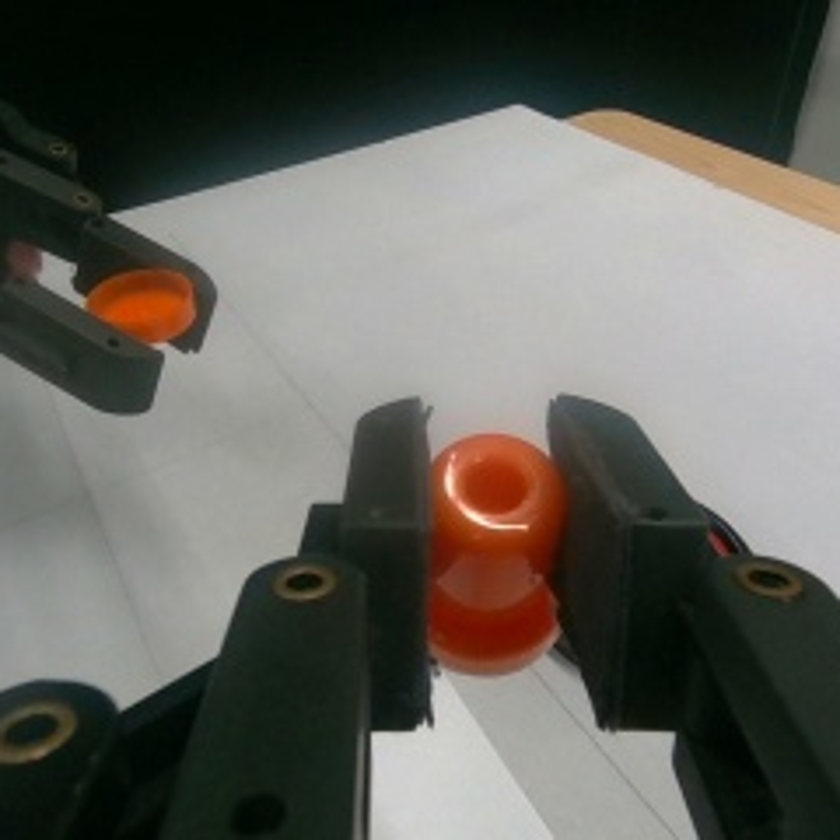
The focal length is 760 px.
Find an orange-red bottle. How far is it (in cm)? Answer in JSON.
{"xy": [498, 481], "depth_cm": 9.5}
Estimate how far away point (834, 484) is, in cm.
26.6
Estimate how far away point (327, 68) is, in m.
0.703
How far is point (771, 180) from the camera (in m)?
0.501
